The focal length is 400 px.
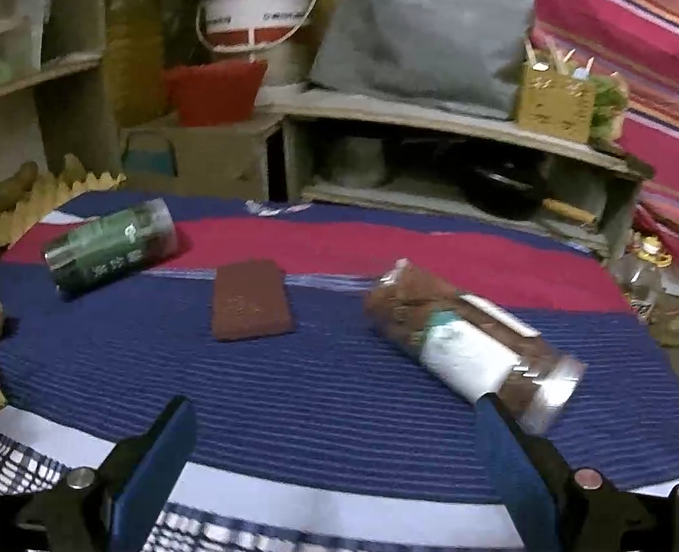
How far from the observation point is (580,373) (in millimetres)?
187

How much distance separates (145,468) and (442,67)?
81.7 centimetres

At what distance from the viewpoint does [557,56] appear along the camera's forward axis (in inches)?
24.32

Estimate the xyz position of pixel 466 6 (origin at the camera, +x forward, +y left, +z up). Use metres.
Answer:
(0.617, -0.249, 0.525)

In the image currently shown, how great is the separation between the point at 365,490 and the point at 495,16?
799mm

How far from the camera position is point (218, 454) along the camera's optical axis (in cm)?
20.2

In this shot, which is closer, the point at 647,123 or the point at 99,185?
the point at 99,185

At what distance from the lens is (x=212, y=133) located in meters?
0.678

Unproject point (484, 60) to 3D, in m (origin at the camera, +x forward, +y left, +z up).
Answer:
(0.654, -0.282, 0.419)

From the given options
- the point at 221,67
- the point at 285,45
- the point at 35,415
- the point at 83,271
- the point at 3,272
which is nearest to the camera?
the point at 35,415

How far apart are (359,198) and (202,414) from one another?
2.253 ft

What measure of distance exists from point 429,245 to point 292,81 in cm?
73.8

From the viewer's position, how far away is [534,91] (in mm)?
638

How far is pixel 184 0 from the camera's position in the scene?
829 mm

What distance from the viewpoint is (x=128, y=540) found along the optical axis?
0.195 ft

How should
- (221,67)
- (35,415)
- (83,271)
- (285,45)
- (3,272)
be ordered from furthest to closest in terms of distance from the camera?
(285,45), (221,67), (3,272), (83,271), (35,415)

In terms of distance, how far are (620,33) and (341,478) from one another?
1.229 meters

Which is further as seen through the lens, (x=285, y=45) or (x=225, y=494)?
(x=285, y=45)

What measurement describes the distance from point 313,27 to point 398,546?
1.058m

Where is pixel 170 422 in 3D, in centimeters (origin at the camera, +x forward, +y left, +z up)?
(9.2, 4.4, -3.8)

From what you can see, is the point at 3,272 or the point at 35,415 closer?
the point at 35,415

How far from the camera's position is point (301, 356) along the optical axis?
0.884 feet

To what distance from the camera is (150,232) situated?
0.343 metres
